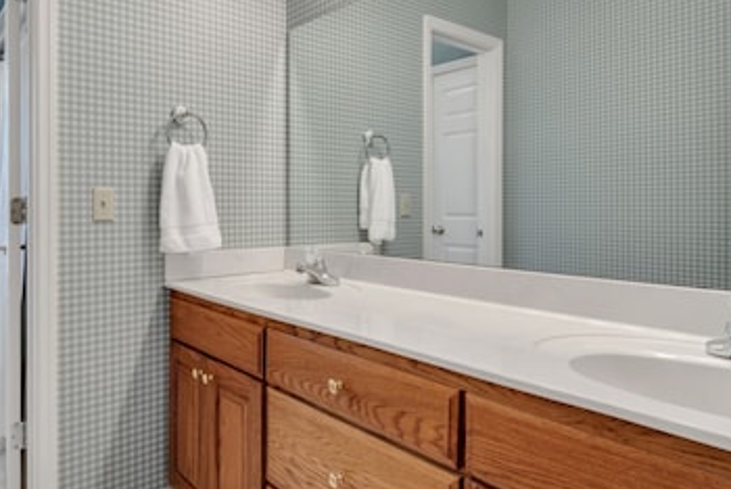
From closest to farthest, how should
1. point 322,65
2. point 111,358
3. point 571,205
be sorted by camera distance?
point 571,205 < point 111,358 < point 322,65

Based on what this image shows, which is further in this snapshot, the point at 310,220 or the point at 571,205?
the point at 310,220

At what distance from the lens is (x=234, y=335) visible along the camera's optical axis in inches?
58.2

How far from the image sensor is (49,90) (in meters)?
1.44

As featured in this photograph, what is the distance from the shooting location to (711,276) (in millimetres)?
1211

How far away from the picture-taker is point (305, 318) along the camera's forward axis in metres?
1.25

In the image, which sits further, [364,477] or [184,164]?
[184,164]

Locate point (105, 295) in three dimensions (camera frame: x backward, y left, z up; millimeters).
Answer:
(-1639, 829, -161)

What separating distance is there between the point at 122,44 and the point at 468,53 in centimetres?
107

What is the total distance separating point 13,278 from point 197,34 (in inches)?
39.8

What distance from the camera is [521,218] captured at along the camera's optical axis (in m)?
1.49

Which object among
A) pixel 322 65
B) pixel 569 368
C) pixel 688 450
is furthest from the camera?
pixel 322 65

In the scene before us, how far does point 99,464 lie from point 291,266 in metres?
0.93

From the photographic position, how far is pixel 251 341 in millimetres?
1413

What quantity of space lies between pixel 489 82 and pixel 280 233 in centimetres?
99

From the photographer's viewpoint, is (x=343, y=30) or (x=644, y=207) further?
(x=343, y=30)

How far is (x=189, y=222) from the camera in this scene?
172 centimetres

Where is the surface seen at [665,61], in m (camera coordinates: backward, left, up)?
(-1.24, -0.62, 0.40)

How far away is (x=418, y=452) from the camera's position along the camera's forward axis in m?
1.04

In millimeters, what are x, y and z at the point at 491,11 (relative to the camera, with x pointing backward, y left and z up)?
(-1505, -331, 638)

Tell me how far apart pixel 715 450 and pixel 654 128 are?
2.50ft

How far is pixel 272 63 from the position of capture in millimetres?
2055

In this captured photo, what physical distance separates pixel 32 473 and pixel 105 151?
0.99m
